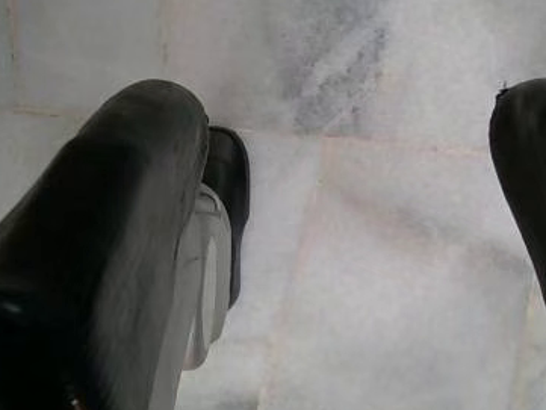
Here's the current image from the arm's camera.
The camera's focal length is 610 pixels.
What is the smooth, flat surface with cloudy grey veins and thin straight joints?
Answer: A tiled floor.
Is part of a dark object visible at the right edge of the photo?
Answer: Yes, it is.
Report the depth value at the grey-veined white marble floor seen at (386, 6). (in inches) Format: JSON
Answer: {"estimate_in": 23.9}
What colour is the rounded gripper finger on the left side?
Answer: The rounded finger on the left is black.
